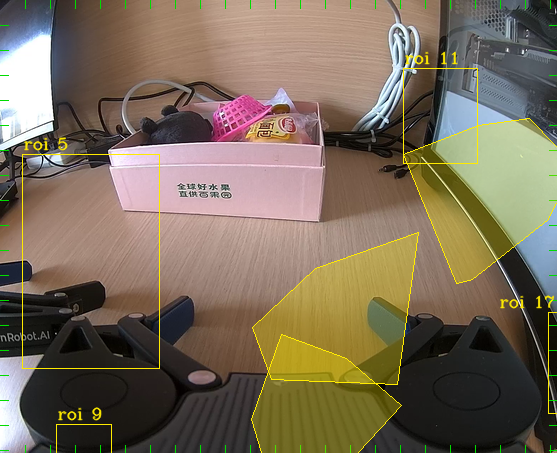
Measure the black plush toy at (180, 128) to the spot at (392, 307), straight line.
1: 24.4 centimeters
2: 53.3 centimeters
1
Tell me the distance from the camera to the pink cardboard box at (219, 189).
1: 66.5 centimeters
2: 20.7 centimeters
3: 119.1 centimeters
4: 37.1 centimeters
2
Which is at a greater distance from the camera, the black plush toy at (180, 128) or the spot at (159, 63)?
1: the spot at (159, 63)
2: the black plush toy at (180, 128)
1
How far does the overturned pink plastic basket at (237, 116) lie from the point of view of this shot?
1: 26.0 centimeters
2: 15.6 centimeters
1
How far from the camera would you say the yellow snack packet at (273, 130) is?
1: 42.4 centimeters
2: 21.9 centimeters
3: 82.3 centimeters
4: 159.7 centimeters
2
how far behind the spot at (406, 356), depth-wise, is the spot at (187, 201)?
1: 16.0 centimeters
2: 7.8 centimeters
1
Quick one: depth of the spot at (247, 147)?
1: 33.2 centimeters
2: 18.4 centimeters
2
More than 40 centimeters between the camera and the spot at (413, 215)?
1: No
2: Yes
1
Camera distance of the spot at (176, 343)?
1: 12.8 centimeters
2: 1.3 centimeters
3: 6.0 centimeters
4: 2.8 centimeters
1
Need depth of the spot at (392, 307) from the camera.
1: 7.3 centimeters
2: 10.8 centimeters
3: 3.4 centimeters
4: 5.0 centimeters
2
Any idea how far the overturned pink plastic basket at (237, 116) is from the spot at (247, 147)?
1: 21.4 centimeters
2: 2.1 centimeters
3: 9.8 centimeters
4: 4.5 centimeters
3
